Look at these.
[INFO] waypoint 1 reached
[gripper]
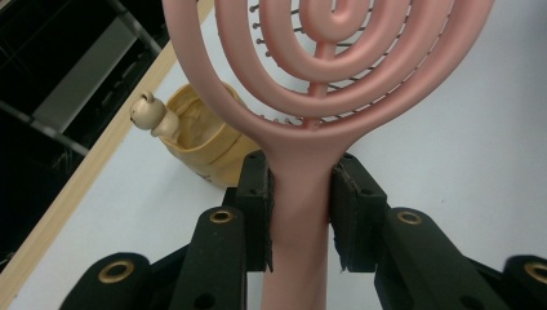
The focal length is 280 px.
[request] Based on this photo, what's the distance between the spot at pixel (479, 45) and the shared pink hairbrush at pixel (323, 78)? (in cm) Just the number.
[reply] 24.6
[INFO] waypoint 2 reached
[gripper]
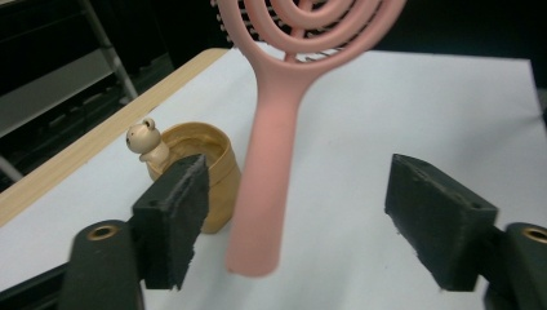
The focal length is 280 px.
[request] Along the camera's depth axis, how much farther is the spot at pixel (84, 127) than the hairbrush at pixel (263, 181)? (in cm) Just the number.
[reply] 158.7
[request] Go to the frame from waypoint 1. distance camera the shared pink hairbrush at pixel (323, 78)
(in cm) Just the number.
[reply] 7.4
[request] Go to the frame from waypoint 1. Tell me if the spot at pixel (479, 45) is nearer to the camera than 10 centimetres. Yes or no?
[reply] No.
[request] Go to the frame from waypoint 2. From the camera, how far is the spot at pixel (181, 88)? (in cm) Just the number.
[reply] 48.4
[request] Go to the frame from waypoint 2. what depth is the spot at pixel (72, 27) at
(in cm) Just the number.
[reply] 147.0
